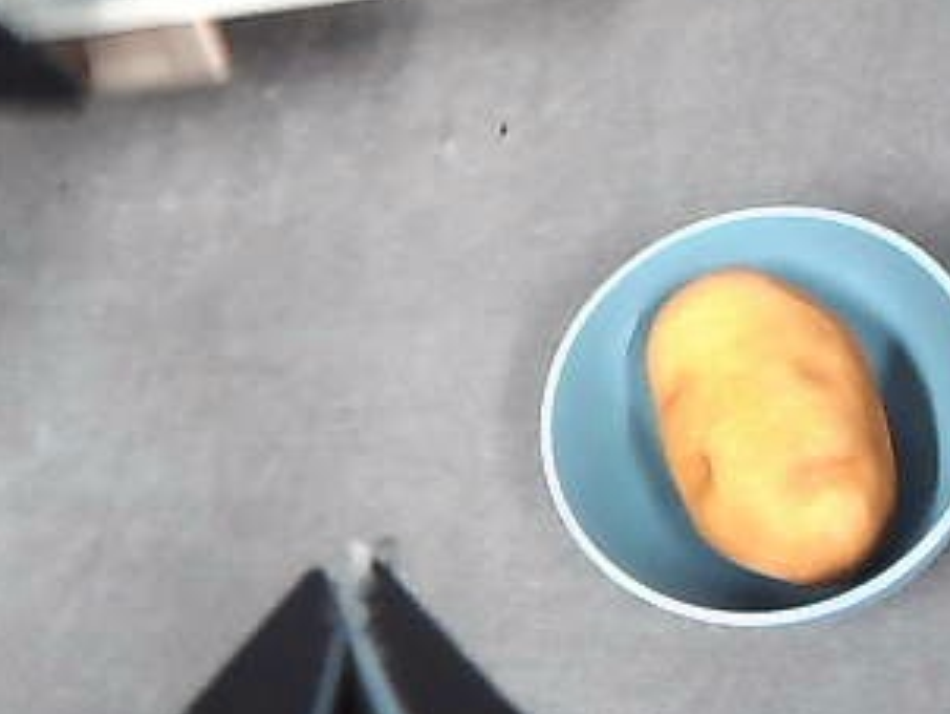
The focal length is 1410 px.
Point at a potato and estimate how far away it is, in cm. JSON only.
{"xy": [778, 441], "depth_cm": 36.8}
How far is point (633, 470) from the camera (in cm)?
42.3
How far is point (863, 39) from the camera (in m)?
0.475
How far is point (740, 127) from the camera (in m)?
0.484
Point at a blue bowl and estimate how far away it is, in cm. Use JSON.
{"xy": [916, 328], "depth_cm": 39.1}
